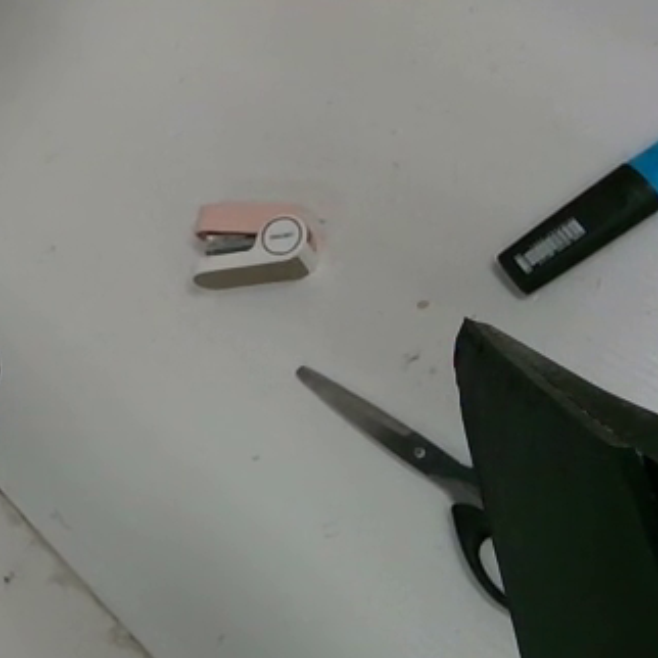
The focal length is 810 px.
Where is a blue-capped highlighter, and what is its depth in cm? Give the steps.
Location: (609, 207)
Endpoints: (592, 186), (624, 233)
Span in the image = √((624 - 592)² + (233 - 186)²) = 57 px
Real span ≈ 2.6 cm
Distance = focal length · real span / span in the image = 810 · 2.6 / 57 = 36.9 cm
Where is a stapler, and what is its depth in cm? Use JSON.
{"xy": [258, 246], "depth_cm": 40.3}
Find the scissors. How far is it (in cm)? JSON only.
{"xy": [411, 460], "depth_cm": 36.1}
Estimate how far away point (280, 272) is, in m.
0.410
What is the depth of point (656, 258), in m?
0.362
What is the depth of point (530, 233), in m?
0.376
